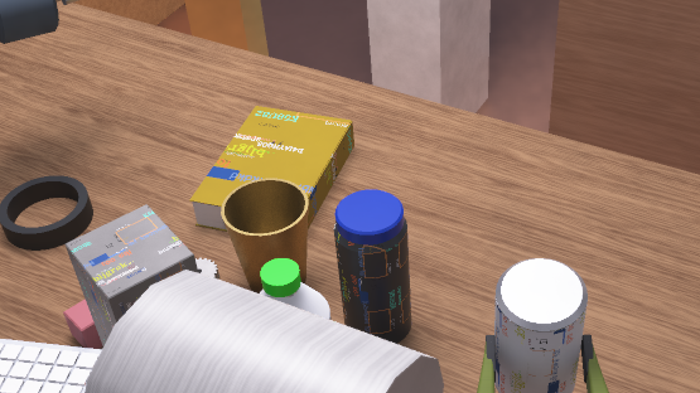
Work out how far the point at (82, 358) is from the jar at (373, 263). about 289 mm
camera to the can at (539, 333) distance pls about 685 mm
Can you tell how much farther the camera is from the book at (276, 155) than from the point at (395, 339)? about 184 mm
Camera distance of the jar at (373, 263)? about 818 mm
Find how much deeper the point at (192, 213) is than the point at (285, 280) in this image. about 320 mm
What's the camera's distance to the point at (337, 154)? about 1078 mm
If I drew a straight line from the book at (276, 155) to the can at (539, 333), how long would it be? about 462 mm
What is the depth value of the point at (215, 343)? about 332 mm
